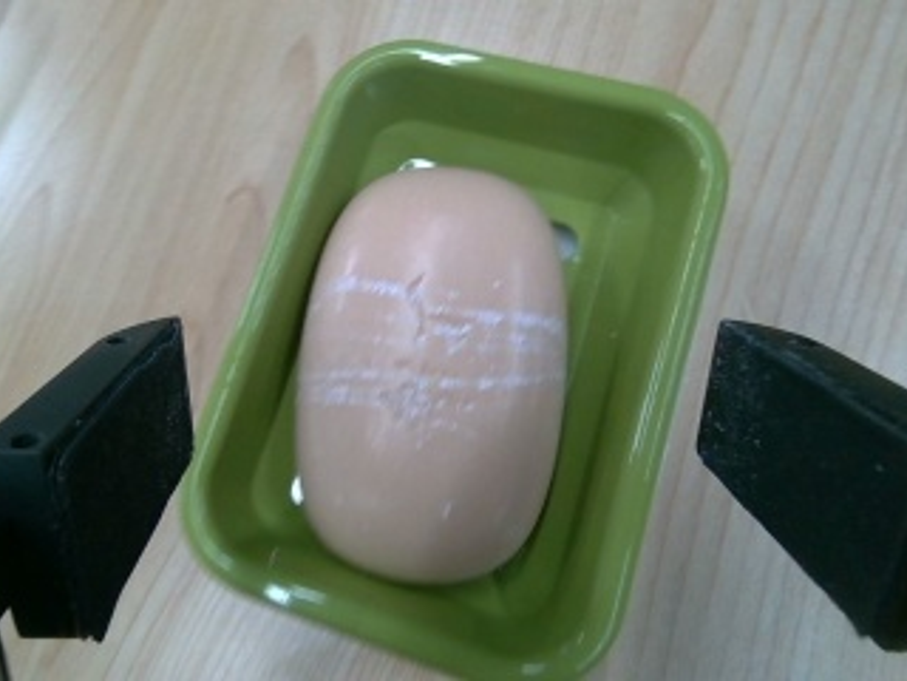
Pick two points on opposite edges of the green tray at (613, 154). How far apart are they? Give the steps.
Actual size ≈ 13.0 cm
Opposite edges: (380, 646), (523, 62)
Size in the image = √((523 − 380)² + (646 − 62)²) = 601 px
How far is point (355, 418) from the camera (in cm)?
12.8
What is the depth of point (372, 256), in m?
0.127
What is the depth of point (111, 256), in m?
0.185
